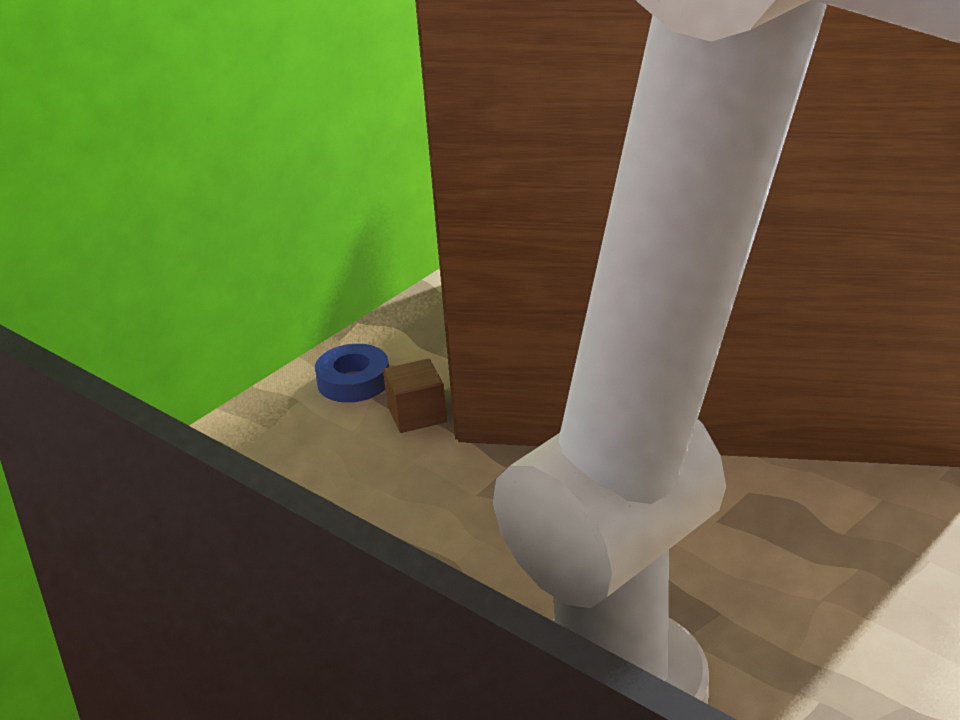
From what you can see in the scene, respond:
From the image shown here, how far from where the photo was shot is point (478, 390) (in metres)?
1.19

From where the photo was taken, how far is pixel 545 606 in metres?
1.05

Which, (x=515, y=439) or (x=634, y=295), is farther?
(x=515, y=439)

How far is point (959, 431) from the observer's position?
1.14 m

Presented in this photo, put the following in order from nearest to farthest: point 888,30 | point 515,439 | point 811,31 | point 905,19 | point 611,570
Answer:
point 905,19 < point 811,31 < point 611,570 < point 888,30 < point 515,439

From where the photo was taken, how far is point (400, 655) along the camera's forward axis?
2.836 feet

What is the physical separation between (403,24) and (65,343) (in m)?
0.54

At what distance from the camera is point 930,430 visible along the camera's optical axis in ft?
3.74

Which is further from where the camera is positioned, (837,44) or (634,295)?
(837,44)

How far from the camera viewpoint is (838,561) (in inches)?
42.24

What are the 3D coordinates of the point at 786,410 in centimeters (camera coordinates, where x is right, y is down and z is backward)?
(23.9, 3.9, -115.1)

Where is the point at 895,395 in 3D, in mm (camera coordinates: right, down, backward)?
(318, 27, -1127)

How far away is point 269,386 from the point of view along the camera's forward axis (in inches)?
51.53

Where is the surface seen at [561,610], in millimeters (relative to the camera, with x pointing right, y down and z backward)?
(50, 154, -904)

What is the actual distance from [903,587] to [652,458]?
1.109ft

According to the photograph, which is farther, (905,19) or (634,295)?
(634,295)

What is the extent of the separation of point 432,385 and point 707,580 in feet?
0.96

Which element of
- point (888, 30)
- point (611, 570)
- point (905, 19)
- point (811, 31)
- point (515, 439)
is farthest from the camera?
point (515, 439)

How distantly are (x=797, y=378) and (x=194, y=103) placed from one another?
70.0cm

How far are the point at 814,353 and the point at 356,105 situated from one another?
0.74 m

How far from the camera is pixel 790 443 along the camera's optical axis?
3.831 ft

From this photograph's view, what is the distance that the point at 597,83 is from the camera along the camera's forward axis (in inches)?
40.34

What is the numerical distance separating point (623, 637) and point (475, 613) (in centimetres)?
13.9
